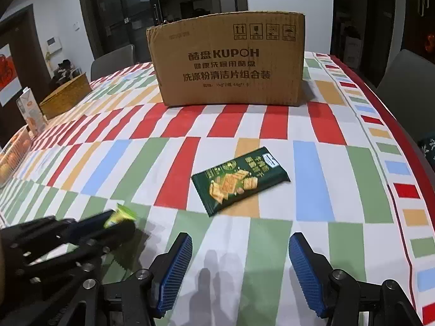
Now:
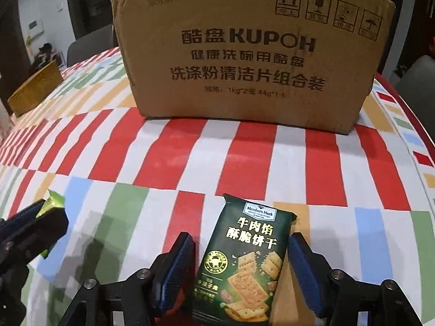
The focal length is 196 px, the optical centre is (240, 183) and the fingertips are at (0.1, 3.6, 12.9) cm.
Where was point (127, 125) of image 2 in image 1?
[155, 111]
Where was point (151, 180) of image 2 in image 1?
[171, 133]
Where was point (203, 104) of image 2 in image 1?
[203, 95]
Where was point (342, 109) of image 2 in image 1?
[287, 89]
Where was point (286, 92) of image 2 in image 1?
[248, 82]
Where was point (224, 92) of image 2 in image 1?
[214, 86]
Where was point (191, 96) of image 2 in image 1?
[196, 90]
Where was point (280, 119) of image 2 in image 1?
[248, 100]
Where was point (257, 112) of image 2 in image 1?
[234, 96]
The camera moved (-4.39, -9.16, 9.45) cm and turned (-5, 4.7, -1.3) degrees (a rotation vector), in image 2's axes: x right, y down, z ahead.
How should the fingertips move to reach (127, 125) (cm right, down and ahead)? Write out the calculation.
In image 1: (155, 111)
Lens distortion: too large to triangulate
Depth by eye ≈ 19.3 cm
Right of the camera ≈ -13.1 cm
Down from the camera ≈ -6.8 cm
From the fingertips = (right, down, depth) - fingertips = (-13.1, -6.8, 19.3) - (0.1, 3.6, 12.9) = (-13.2, -10.4, 6.4) cm
Between the fingers? no
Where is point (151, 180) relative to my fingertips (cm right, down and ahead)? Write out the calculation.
In image 1: (171, 133)
Lens distortion: too large to triangulate
Depth by eye ≈ 15.0 cm
Right of the camera ≈ -7.4 cm
Down from the camera ≈ -0.3 cm
From the fingertips = (right, down, depth) - fingertips = (-7.4, -0.3, 15.0) - (0.1, 3.6, 12.9) = (-7.5, -3.9, 2.1) cm
Between the fingers? no
